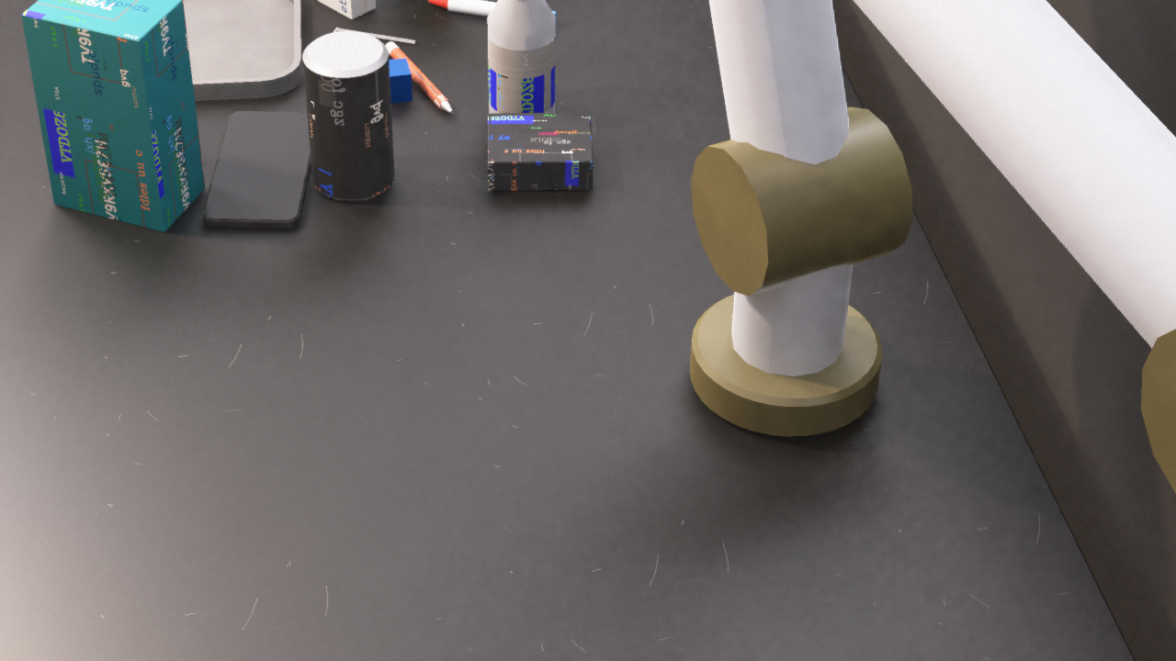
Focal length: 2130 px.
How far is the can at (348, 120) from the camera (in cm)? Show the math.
Real size ≈ 13.4 cm
Edge pixels: (344, 31), (353, 201)
Size in the image = √((353 − 344)² + (201 − 31)²) = 170 px
Distance = focal length × real size / size in the image = 2130 × 13.4 / 170 = 167.9 cm
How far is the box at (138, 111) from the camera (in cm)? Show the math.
Real size ≈ 11.8 cm
Edge pixels: (40, 123), (194, 105)
Size in the image = √((194 − 40)² + (123 − 105)²) = 155 px
Distance = focal length × real size / size in the image = 2130 × 11.8 / 155 = 162.2 cm
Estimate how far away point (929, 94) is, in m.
1.843
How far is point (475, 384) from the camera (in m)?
1.521
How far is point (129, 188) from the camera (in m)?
1.644
